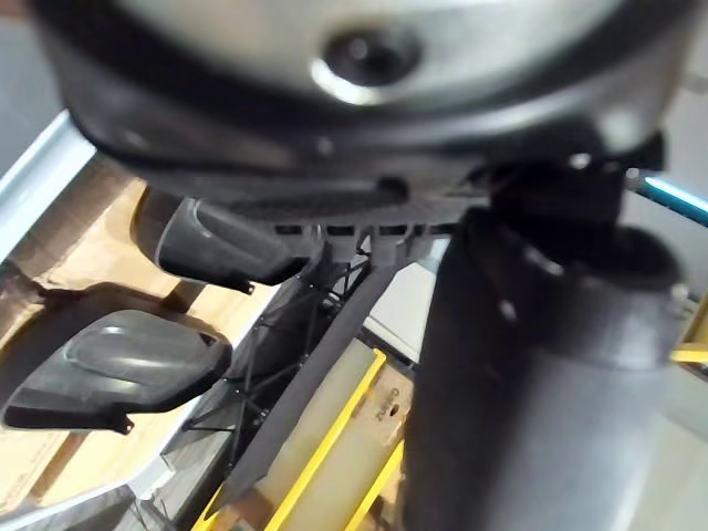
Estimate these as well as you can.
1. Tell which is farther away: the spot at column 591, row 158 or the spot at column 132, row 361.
spot at column 132, row 361
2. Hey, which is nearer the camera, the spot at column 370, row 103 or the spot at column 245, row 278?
spot at column 370, row 103
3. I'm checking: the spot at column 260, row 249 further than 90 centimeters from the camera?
No.
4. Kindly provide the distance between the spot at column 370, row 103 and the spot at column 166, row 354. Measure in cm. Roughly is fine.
47
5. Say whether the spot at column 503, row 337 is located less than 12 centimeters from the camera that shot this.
Yes.
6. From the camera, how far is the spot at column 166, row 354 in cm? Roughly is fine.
42
